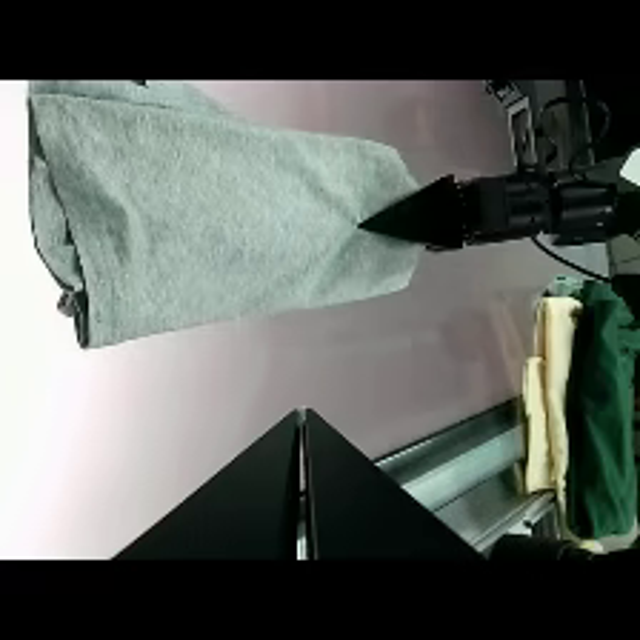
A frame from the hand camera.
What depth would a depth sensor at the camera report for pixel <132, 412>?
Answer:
0.441 m
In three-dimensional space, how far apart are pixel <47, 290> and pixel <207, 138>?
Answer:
0.160 m
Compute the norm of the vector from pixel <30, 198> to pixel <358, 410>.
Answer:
0.338 m
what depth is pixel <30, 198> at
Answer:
0.400 m
